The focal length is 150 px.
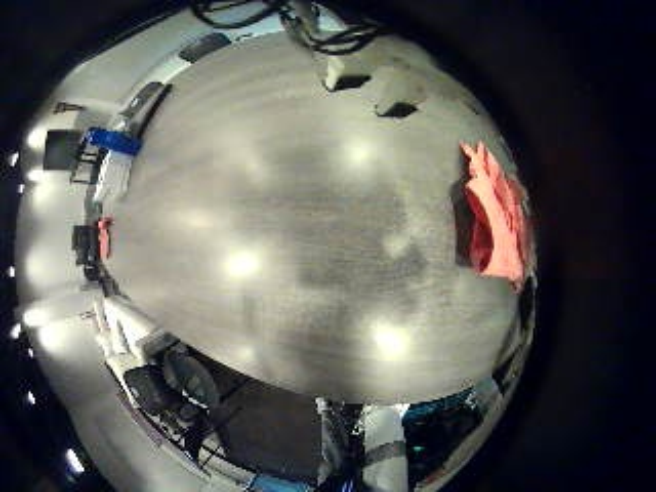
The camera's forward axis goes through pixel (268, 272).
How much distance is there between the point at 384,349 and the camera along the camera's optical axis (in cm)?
16.8

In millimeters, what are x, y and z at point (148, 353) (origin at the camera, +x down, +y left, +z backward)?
(599, 874, -871)

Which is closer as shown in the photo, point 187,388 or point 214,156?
point 214,156

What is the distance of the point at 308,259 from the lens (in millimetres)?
197

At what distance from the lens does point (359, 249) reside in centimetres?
17.1

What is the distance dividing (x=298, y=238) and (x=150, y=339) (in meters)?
1.374

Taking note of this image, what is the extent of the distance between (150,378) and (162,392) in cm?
16.6

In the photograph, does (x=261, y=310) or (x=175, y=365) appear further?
(x=175, y=365)

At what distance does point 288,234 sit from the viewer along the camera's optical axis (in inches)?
8.01

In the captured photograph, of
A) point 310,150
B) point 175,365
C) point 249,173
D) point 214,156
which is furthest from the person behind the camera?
point 175,365

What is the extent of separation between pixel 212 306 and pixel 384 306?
274 mm

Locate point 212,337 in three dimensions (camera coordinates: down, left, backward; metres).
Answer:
(0.128, 0.109, -0.282)

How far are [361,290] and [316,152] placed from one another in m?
0.196

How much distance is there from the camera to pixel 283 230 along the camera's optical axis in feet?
0.672

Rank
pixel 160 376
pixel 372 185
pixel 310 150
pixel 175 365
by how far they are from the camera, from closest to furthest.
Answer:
pixel 372 185 < pixel 310 150 < pixel 160 376 < pixel 175 365

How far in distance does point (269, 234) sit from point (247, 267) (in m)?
0.061

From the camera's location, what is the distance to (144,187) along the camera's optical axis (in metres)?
0.340

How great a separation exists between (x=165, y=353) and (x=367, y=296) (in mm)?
1378

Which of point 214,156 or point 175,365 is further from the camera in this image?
point 175,365

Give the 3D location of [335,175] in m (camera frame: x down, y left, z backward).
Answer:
(-0.128, -0.090, -0.169)

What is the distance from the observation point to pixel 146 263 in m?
0.353

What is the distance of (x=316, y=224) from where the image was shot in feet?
0.616

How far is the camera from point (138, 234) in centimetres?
36.3
